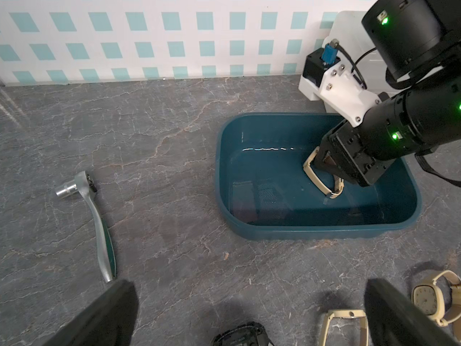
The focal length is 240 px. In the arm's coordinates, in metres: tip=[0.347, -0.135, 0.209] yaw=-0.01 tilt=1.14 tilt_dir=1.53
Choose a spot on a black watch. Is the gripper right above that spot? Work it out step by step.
Black watch: at (235, 345)
Spot straight below the gripper: (238, 333)
Offset right in the image: about -0.003 m
Offset up in the image: about -0.008 m
Image right, in the arm's axes = (cos(yaw), sin(yaw)) = (cos(-0.01), sin(-0.01)) = (1.000, -0.010)
Image up, in the arm's axes = (-sin(yaw), cos(yaw)) = (0.010, 1.000)
Move = offset right * image right + offset up * image up = -0.003 * (1.000, -0.010) + (-0.008) * (0.010, 1.000) = (-0.003, -0.008) m
New position = tip + move = (0.347, -0.135) + (-0.003, -0.008) = (0.344, -0.143) m
Distance to move = sqrt((-0.003)^2 + (-0.008)^2) = 0.009 m
Lined up (within 0.02 m)? 0.009 < 0.02, so yes
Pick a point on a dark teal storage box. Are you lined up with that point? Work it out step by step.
Dark teal storage box: at (271, 203)
Spot straight below the gripper: (238, 333)
Offset right in the image: about 0.045 m
Offset up in the image: about 0.144 m
Image right, in the arm's axes = (cos(yaw), sin(yaw)) = (cos(-0.01), sin(-0.01)) = (1.000, -0.010)
Image up, in the arm's axes = (-sin(yaw), cos(yaw)) = (0.010, 1.000)
Move = offset right * image right + offset up * image up = 0.045 * (1.000, -0.010) + 0.144 * (0.010, 1.000) = (0.046, 0.144) m
New position = tip + move = (0.347, -0.135) + (0.046, 0.144) = (0.393, 0.009) m
Distance to move = sqrt(0.046^2 + 0.144^2) = 0.151 m
Lined up (within 0.02 m)? 0.151 >= 0.02, so no
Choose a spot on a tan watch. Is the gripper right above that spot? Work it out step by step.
Tan watch: at (427, 296)
Spot straight below the gripper: (238, 333)
Offset right in the image: about 0.213 m
Offset up in the image: about 0.035 m
Image right, in the arm's axes = (cos(yaw), sin(yaw)) = (cos(-0.01), sin(-0.01)) = (1.000, -0.010)
Image up, in the arm's axes = (-sin(yaw), cos(yaw)) = (0.010, 1.000)
Move = offset right * image right + offset up * image up = 0.213 * (1.000, -0.010) + 0.035 * (0.010, 1.000) = (0.213, 0.033) m
New position = tip + move = (0.347, -0.135) + (0.213, 0.033) = (0.560, -0.102) m
Distance to move = sqrt(0.213^2 + 0.033^2) = 0.216 m
Lined up (within 0.02 m)? 0.216 >= 0.02, so no
